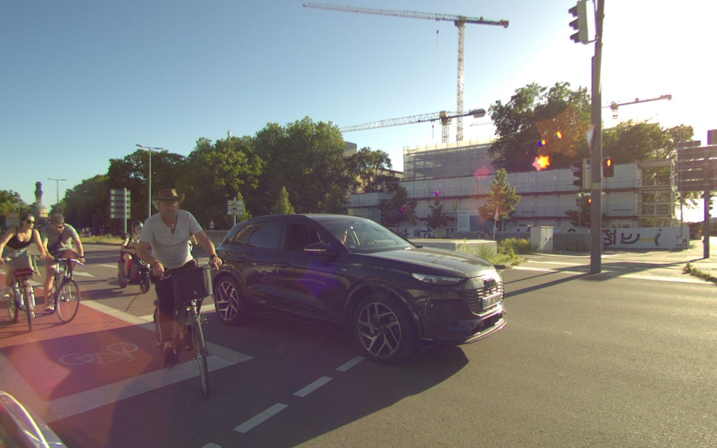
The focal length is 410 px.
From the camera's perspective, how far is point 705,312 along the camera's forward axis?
6459mm

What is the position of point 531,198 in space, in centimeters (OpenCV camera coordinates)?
(2066, -290, 4867)

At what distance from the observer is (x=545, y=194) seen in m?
47.8

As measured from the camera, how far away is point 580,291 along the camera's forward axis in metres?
8.51

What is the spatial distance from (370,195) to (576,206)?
39545 mm

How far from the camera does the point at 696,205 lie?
198 feet

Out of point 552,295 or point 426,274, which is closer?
point 426,274

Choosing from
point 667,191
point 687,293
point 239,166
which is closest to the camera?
point 687,293

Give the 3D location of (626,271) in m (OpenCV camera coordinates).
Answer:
(7.86, 1.35, 11.96)

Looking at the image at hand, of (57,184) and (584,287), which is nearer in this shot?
(584,287)

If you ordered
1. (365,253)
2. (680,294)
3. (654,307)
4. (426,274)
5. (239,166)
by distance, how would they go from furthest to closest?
1. (239,166)
2. (680,294)
3. (654,307)
4. (365,253)
5. (426,274)

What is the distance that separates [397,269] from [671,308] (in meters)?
5.48

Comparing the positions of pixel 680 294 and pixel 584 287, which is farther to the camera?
pixel 584 287

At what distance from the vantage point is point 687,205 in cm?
6024

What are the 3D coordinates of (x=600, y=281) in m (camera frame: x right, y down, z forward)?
(5.85, 1.34, 9.84)

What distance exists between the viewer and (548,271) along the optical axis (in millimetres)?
11785

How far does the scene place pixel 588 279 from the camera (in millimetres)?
10248

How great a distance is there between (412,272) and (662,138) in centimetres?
7192

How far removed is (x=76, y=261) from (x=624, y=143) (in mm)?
71593

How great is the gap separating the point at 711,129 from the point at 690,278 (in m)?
20.5

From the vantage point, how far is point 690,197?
55764 millimetres

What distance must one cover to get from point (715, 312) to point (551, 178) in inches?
1756

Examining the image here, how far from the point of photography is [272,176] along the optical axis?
77474 millimetres
